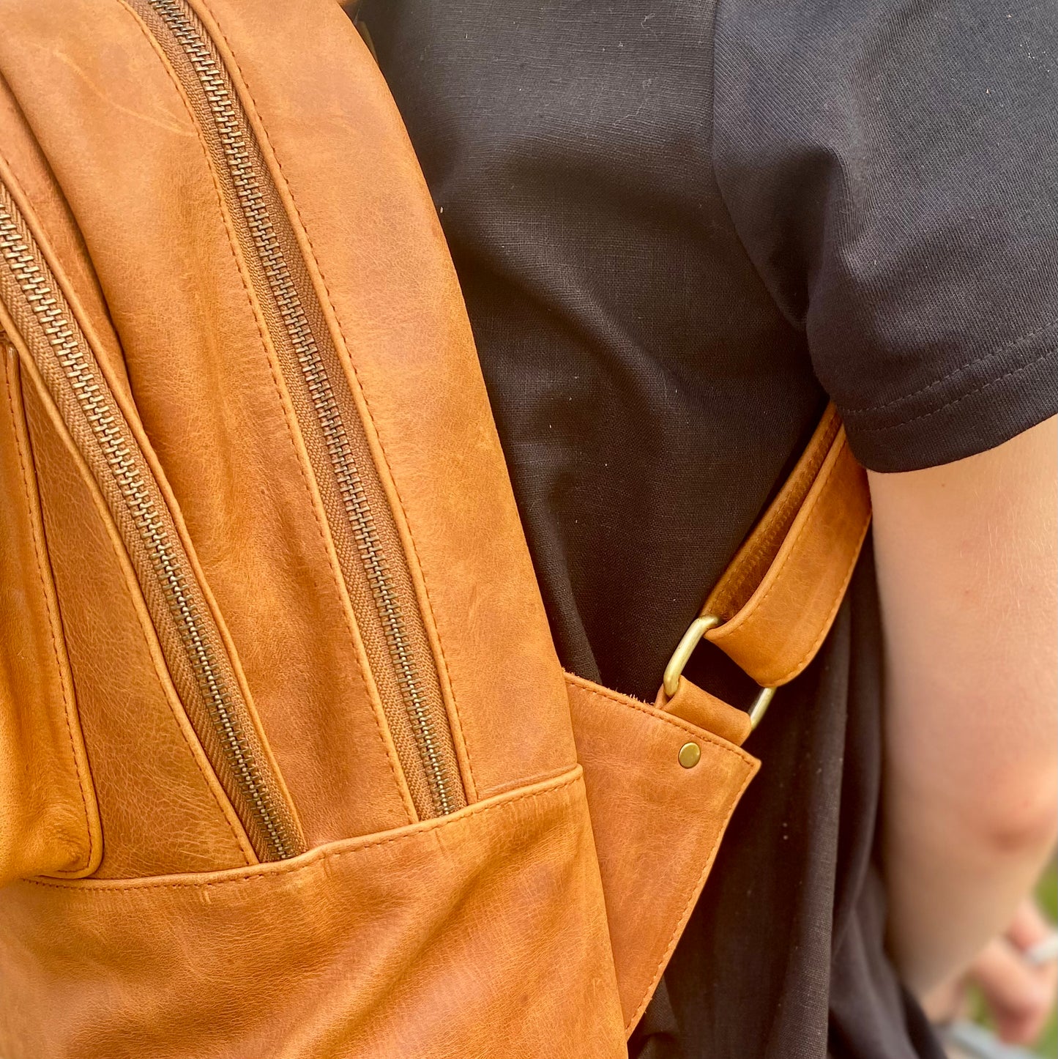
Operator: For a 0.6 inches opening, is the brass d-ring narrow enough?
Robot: Nope.
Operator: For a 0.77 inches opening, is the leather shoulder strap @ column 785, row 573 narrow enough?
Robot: Nope.
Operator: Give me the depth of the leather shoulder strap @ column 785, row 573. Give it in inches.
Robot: ~18.6 inches.
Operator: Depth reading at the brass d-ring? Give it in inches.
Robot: ~18.8 inches.
